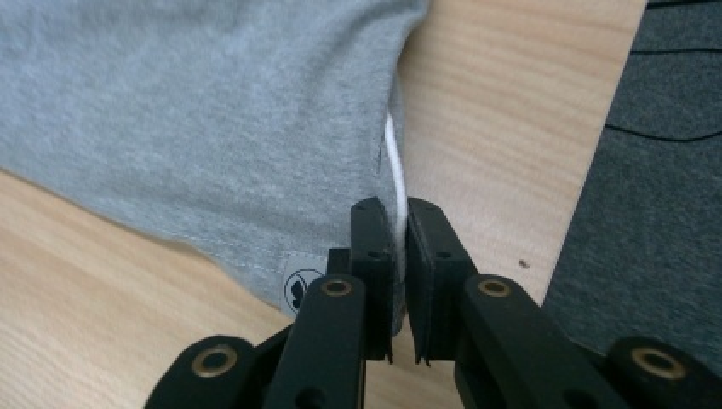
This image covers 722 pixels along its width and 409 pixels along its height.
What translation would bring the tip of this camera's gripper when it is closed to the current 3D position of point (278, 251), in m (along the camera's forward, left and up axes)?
(0.012, 0.036, -0.009)

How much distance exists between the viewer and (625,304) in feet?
2.68

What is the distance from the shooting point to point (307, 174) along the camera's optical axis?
12.6 cm

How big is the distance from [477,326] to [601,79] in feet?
0.43

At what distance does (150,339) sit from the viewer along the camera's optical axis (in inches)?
5.53

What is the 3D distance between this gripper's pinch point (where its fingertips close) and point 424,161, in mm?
43

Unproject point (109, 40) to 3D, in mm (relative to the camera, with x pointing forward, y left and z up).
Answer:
(167, 114, 75)

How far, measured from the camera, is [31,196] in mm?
157

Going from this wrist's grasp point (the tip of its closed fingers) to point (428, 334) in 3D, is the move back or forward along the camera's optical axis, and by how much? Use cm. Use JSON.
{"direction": "back", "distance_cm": 3.3}

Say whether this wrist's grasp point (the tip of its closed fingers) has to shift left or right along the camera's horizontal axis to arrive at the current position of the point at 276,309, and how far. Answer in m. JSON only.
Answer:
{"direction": "left", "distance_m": 0.037}

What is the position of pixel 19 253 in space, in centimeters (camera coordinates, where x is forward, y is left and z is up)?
(15.3, 14.2, -2.0)

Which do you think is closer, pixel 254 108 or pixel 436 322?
pixel 436 322

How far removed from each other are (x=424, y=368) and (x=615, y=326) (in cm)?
89.4

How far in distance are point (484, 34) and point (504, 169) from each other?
0.193 feet

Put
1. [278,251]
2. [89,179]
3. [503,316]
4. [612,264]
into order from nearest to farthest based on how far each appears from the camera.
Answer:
[503,316], [278,251], [89,179], [612,264]

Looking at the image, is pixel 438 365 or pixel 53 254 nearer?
pixel 438 365

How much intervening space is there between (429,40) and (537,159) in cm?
6.6

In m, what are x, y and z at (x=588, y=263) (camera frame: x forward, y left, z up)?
(0.844, -0.524, -0.136)

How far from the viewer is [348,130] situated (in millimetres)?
127

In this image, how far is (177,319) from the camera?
141 mm

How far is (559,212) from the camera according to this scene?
0.14m

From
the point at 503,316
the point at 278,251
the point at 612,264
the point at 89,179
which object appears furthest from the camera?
the point at 612,264

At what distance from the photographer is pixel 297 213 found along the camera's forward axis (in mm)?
123

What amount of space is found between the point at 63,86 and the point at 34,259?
0.252ft

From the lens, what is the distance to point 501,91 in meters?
0.15

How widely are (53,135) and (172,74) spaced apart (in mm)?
56

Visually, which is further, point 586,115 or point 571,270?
point 571,270
